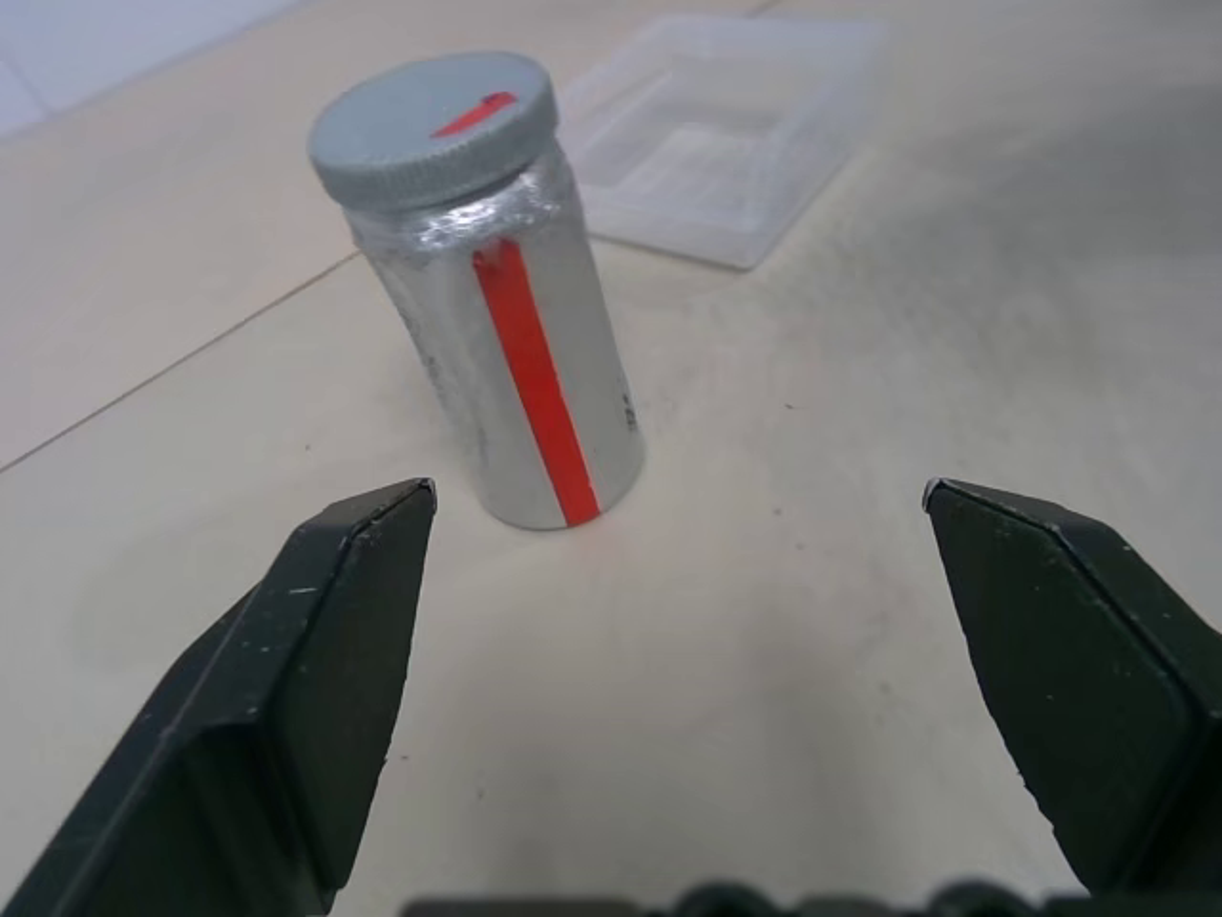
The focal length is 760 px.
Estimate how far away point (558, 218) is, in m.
0.153
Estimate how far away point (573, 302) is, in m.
0.166
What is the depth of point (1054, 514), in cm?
8.2
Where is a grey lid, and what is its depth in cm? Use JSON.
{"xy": [430, 132], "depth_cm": 13.9}
